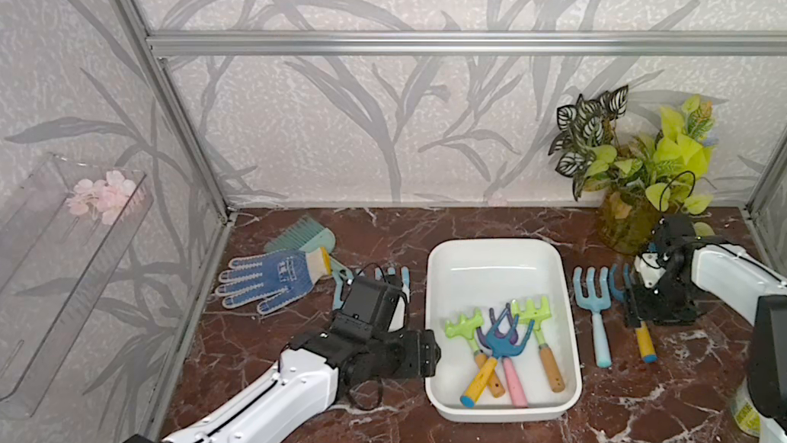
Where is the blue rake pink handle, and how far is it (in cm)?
(503, 340), 99.7 cm
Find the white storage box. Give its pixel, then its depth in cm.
(469, 273), 111.1 cm
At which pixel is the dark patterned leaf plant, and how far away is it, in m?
(583, 125), 1.055 m
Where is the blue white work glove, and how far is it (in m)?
(270, 281), 1.100 m
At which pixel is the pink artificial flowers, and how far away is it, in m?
(114, 198), 0.766 m
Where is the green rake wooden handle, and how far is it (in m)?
(536, 312), 1.043 m
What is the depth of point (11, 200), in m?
0.702
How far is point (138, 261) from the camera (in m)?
0.977
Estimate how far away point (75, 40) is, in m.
0.819
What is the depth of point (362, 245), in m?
1.168
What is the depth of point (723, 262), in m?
0.704
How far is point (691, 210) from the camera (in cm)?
95.0
